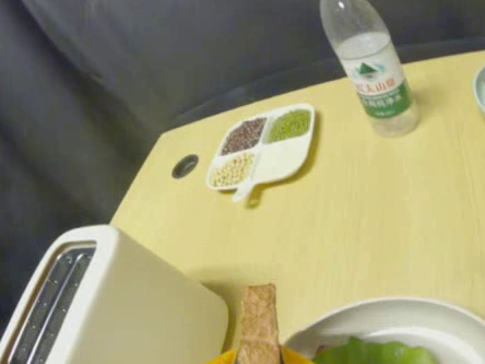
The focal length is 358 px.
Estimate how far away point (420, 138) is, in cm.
38.0
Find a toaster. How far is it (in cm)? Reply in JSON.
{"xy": [103, 339], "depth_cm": 20.5}
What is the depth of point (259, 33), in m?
0.56
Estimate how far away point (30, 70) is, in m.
0.60
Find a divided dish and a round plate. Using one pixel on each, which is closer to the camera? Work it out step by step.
Divided dish: at (262, 147), depth ≈ 48.4 cm
Round plate: at (484, 342), depth ≈ 19.8 cm
Depths: 19.8 < 48.4
Answer: round plate
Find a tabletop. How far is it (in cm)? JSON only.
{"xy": [484, 223], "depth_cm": 27.4}
